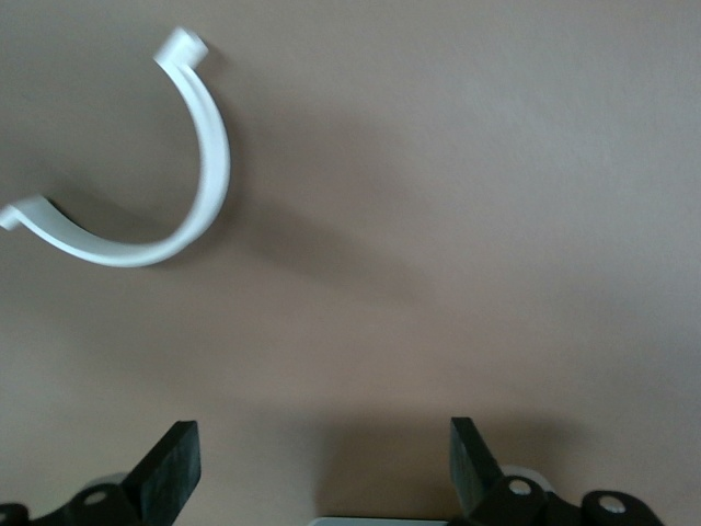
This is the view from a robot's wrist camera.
Quick check: how far is point (192, 159) from the white curved clip at (215, 164)? Use centimeters. Tell me briefly.
Estimated: 2.6cm.

Does the white curved clip at (215, 164) or point (265, 326) sit farther from the camera? Tell me briefly.
Point (265, 326) sits farther back.

Give the depth of point (65, 110) relative to the camera. Use centimeters. Tell me briefly.
Point (65, 110) sits about 29.2cm away.

